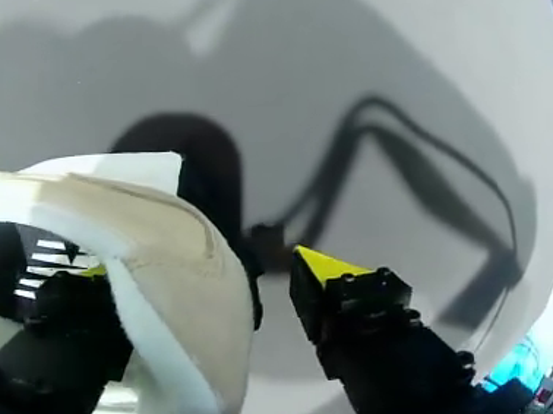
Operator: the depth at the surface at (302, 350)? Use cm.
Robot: 20.3 cm.
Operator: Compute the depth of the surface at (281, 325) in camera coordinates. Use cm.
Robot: 19.2 cm.
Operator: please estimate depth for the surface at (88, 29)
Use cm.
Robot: 11.7 cm.
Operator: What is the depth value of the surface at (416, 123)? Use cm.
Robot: 20.0 cm.
